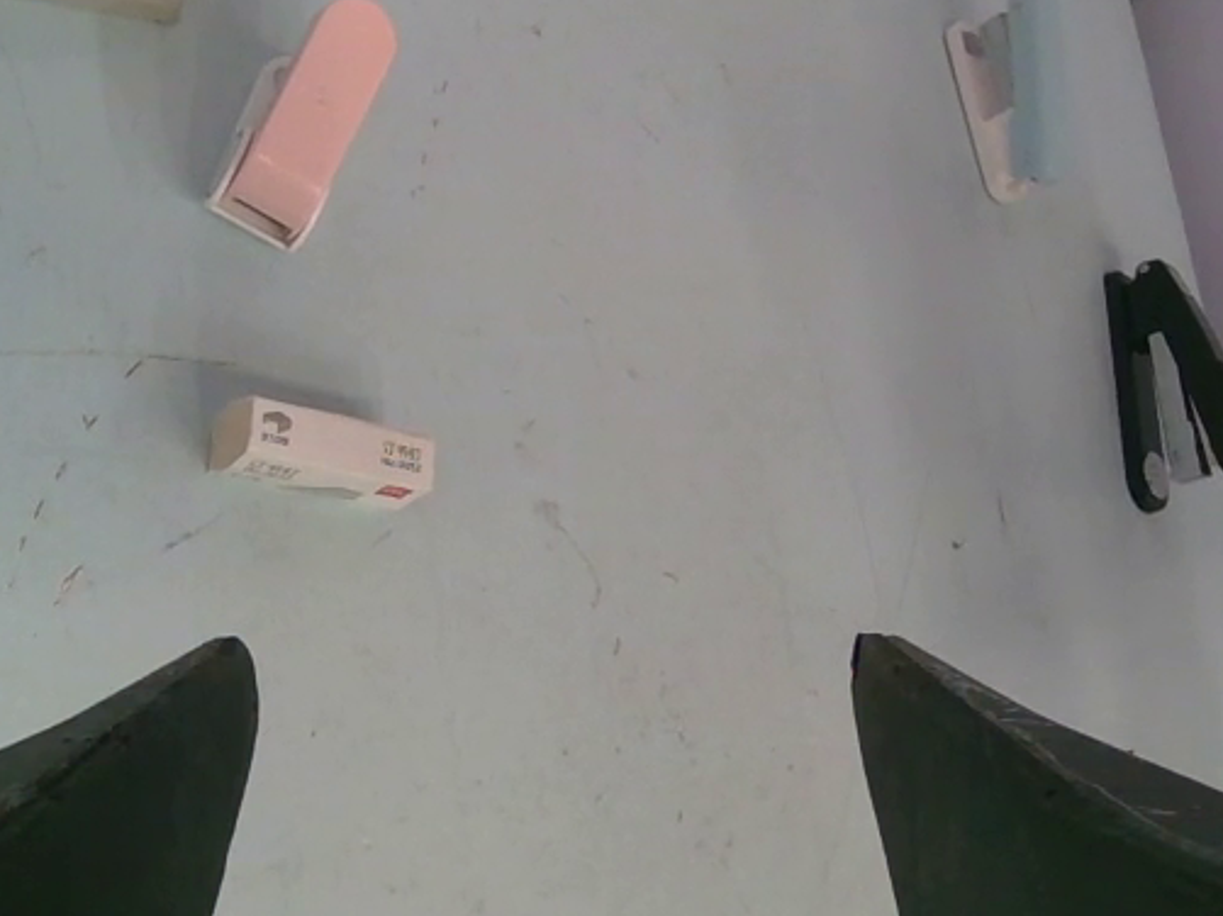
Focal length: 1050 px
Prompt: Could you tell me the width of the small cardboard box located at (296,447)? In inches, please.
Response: Roughly 0.8 inches.

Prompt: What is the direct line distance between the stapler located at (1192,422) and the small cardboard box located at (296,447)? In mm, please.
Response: 551 millimetres

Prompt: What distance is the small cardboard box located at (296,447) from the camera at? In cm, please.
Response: 27.1 centimetres or so.

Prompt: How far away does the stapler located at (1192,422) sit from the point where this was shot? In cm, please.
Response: Roughly 60.6 centimetres from the viewpoint.

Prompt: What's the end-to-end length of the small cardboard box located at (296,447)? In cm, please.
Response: Probably 6.0 centimetres.

